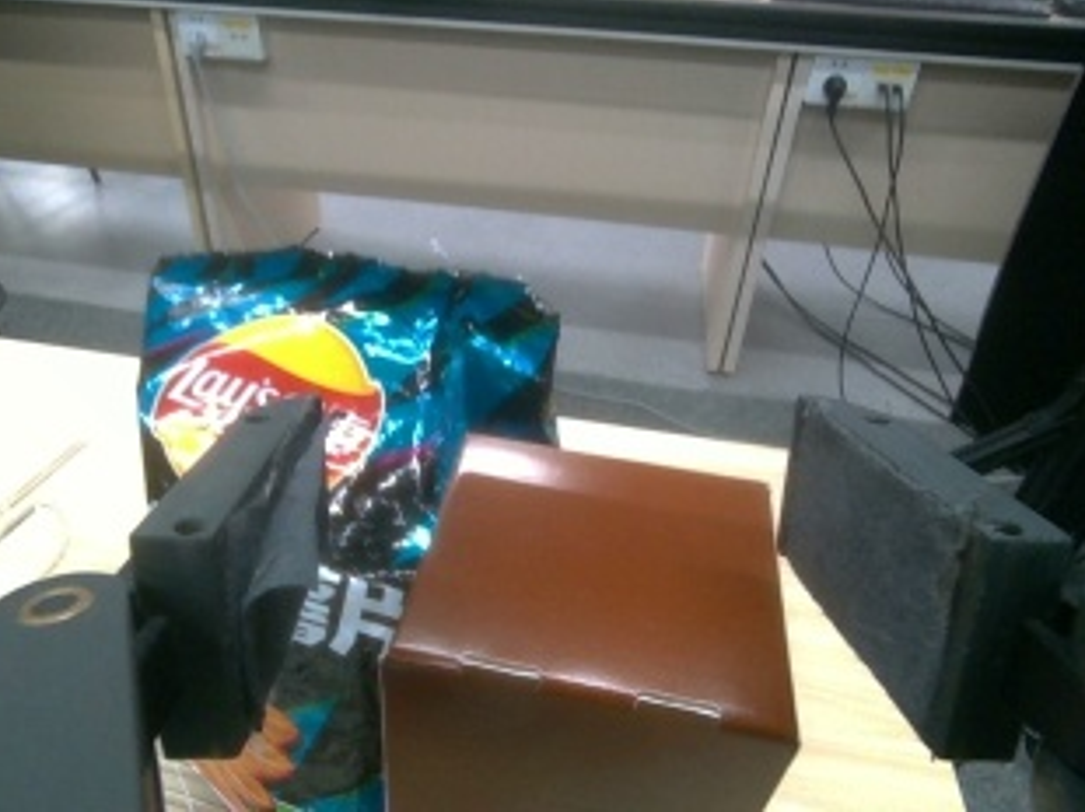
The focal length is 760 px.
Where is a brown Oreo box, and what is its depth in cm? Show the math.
Position in the image: (586, 663)
Endpoints: (400, 624), (782, 624)
Span in the image = 782 - 400 = 382 px
Actual span ≈ 5.0 cm
Distance = focal length * actual span / span in the image = 760 * 5.0 / 382 = 9.9 cm
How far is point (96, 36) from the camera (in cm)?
148.0
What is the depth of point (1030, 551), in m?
0.066
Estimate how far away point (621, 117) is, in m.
1.421
